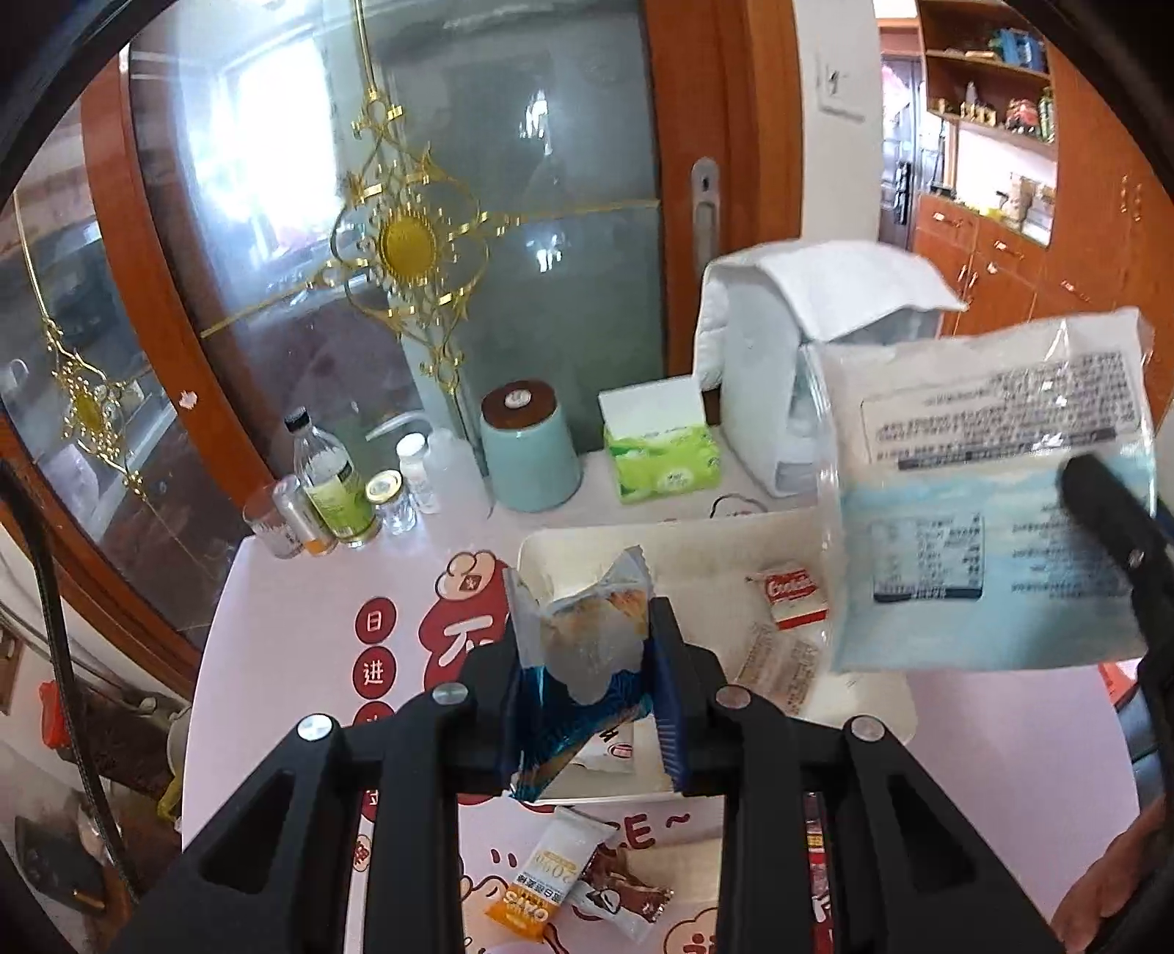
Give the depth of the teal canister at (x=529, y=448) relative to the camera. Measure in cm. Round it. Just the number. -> 48
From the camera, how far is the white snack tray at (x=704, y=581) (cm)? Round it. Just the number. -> 45
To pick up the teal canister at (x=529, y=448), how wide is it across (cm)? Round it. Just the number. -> 10
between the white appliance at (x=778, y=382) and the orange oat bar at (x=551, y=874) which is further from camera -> white appliance
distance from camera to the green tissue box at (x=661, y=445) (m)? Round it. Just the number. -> 0.51
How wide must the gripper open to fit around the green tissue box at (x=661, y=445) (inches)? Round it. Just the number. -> 5
